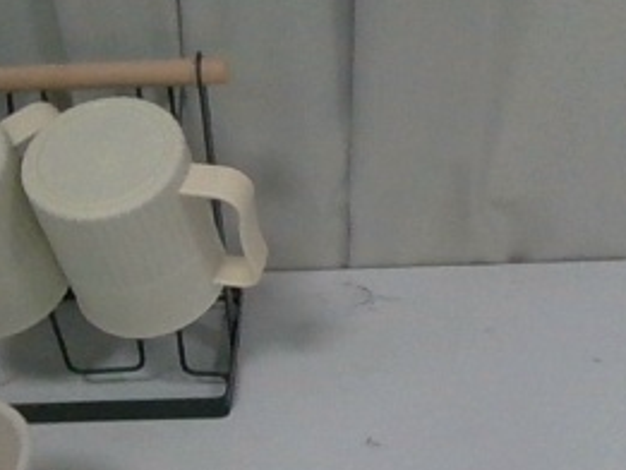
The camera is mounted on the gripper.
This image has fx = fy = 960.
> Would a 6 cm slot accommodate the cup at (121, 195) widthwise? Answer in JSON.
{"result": false}
